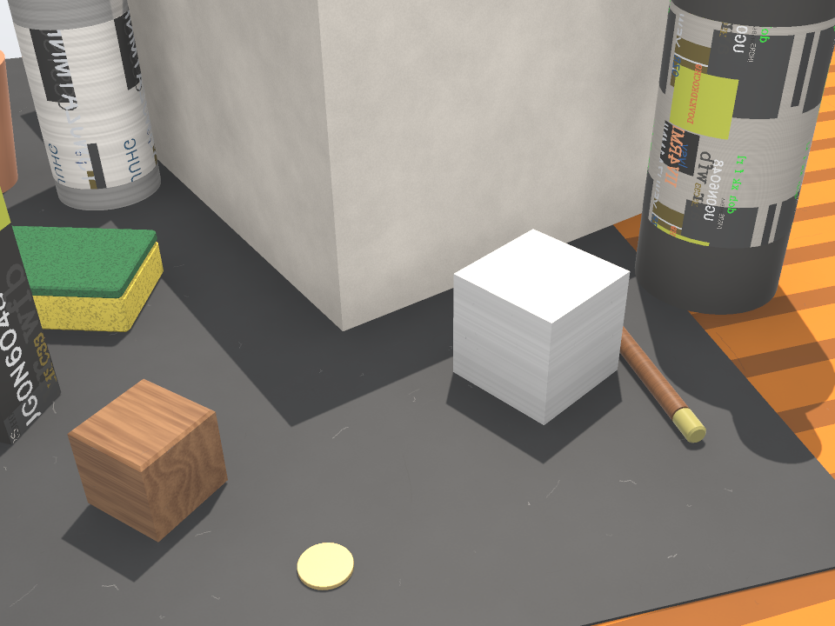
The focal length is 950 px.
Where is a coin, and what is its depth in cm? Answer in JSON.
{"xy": [325, 566], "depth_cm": 35.9}
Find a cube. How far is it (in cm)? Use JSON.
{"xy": [150, 458], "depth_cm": 35.4}
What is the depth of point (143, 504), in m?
0.362
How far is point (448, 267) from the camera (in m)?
0.509
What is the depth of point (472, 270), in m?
0.428
